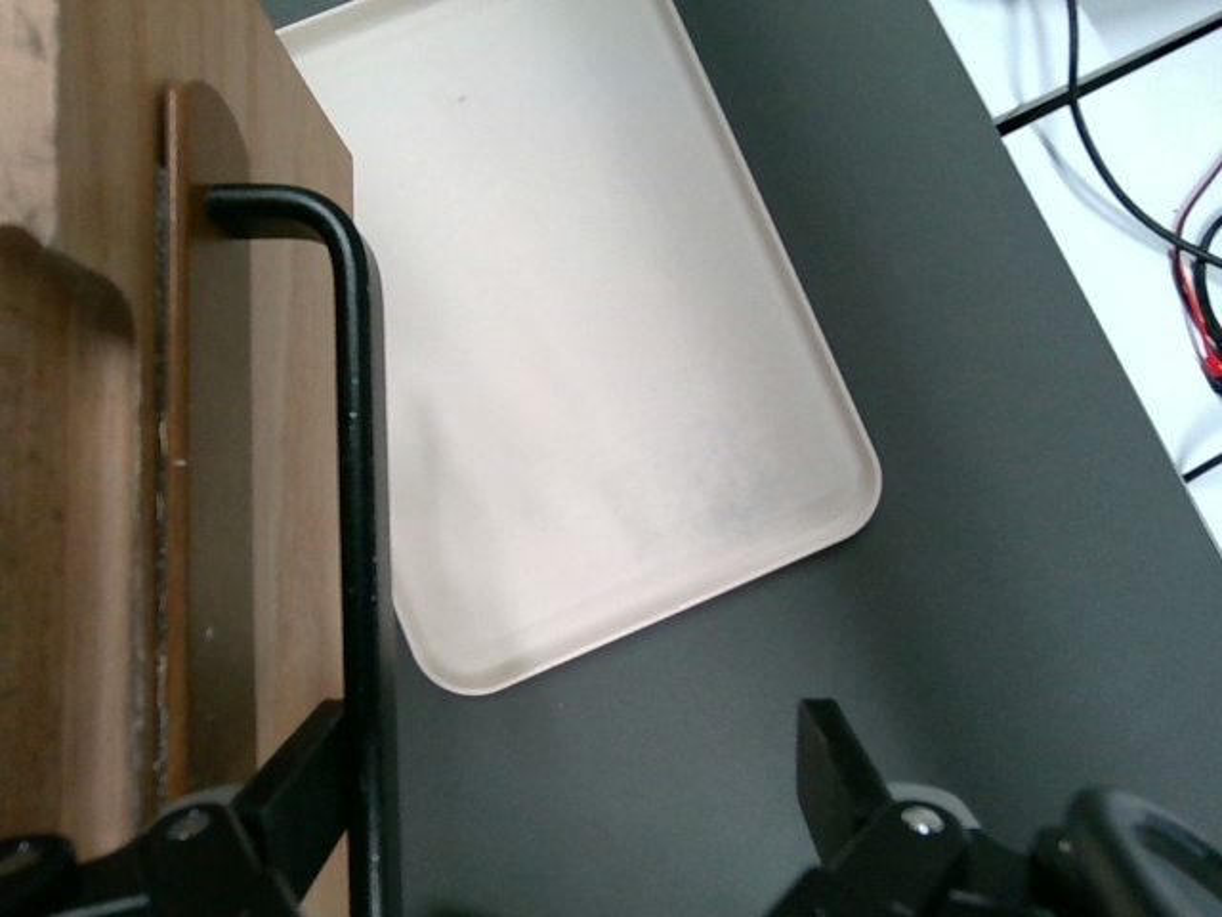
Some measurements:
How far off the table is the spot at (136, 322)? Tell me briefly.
Its height is 28.0 cm.
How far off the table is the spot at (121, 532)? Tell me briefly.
It's 27.5 cm up.
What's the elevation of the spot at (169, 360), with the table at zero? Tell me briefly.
It's 27.4 cm up.
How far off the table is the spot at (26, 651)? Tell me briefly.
It's 28.3 cm up.
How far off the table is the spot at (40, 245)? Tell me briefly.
Its height is 29.7 cm.
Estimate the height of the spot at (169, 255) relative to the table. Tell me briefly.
It's 27.3 cm up.
